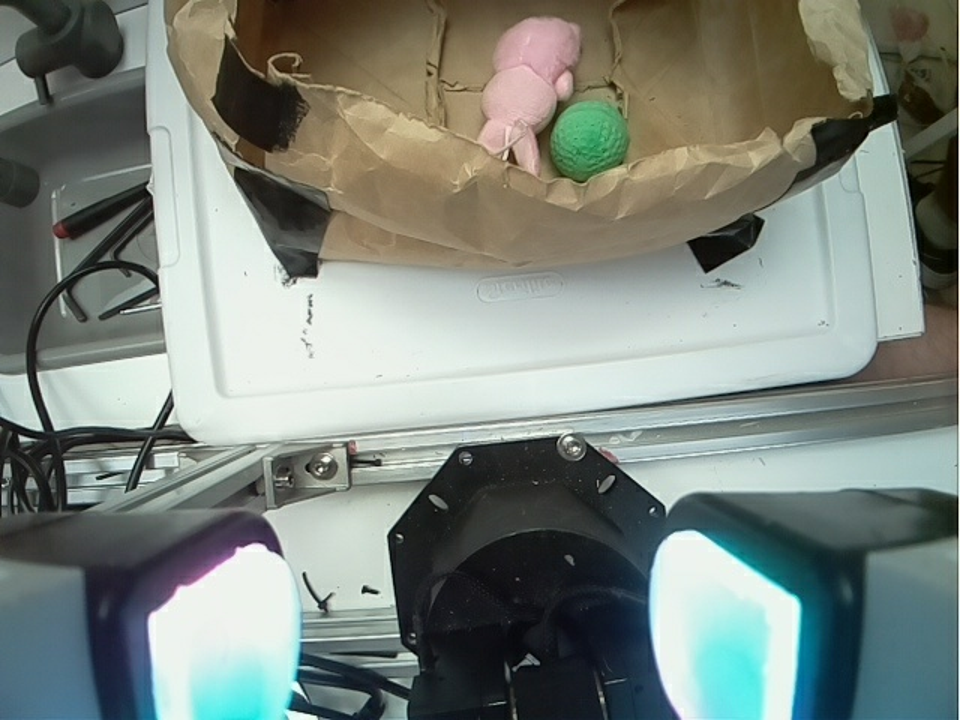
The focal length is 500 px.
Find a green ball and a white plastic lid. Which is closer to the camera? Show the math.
Green ball: pixel (588, 141), depth ≈ 24.5 cm
White plastic lid: pixel (527, 345), depth ≈ 28.5 cm
Depths: 24.5 < 28.5
Closer to the camera: green ball
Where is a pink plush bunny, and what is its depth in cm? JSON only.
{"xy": [530, 80], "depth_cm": 24.1}
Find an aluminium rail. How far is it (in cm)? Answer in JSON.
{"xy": [602, 443], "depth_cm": 28.7}
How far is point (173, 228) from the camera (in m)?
0.293
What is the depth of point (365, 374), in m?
0.293
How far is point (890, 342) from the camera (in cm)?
27.4
